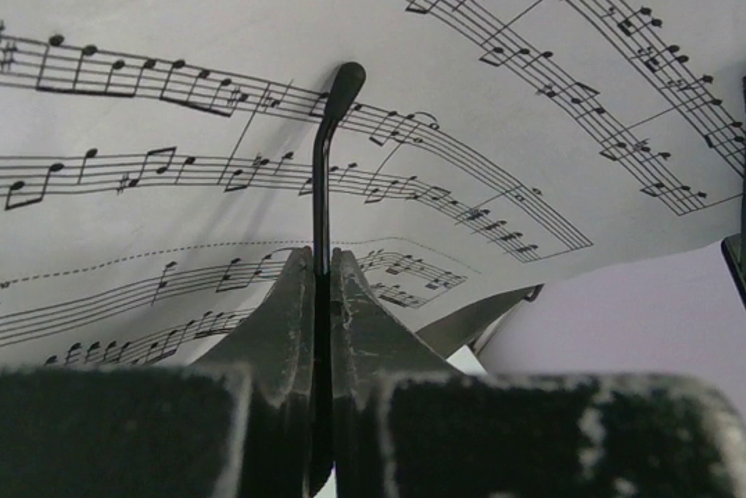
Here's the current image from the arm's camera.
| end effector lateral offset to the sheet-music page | Left 0.042 meters. |
